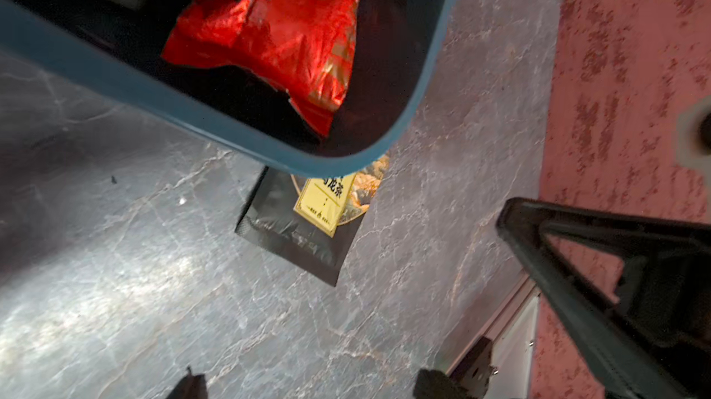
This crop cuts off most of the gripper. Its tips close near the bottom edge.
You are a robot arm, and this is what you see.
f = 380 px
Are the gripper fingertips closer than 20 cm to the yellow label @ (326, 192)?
Yes
